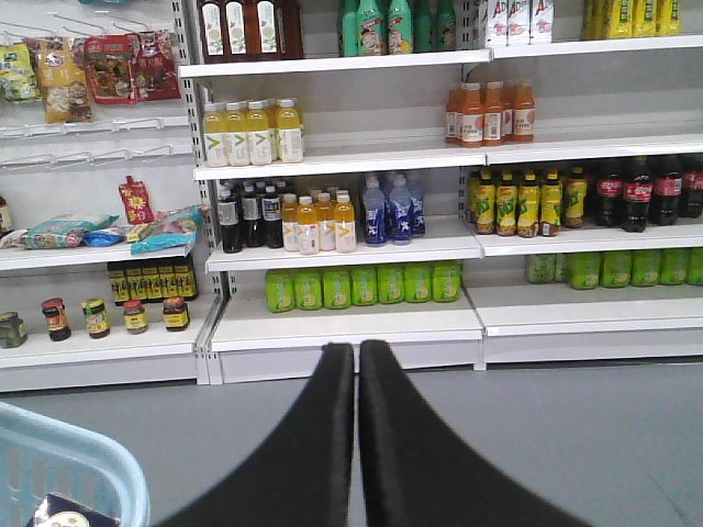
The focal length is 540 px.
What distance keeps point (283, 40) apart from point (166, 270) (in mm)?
909

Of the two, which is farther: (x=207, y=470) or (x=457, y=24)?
(x=457, y=24)

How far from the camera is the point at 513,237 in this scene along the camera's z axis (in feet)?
5.893

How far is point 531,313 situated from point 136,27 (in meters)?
1.629

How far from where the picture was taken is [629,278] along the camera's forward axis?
1966 mm

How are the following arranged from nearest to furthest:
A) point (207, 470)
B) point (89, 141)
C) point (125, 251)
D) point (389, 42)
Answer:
point (207, 470) < point (389, 42) < point (125, 251) < point (89, 141)

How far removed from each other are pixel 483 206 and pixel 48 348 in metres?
1.510

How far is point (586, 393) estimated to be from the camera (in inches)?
65.90

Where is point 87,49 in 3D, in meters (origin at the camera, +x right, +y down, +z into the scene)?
(-0.862, -0.651, 1.806)

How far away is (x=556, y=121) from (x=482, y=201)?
424 mm

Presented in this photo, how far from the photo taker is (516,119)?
5.828 feet

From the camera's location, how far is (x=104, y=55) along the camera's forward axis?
5.945 feet

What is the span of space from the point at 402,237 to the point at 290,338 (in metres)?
0.495

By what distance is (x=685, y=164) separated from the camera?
6.097 ft

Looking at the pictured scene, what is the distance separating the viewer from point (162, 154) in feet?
6.362

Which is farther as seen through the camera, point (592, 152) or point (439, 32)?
point (439, 32)

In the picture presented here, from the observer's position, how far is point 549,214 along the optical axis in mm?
1760

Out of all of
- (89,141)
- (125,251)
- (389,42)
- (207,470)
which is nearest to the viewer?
(207,470)

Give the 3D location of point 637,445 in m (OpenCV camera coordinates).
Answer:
(0.768, 0.528, 1.457)

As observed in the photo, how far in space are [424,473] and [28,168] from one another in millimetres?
2217

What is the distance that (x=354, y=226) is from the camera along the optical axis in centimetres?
173.2

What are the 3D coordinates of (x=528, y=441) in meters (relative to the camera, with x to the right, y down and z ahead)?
(0.490, 0.533, 1.493)

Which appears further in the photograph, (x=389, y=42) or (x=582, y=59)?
(x=582, y=59)
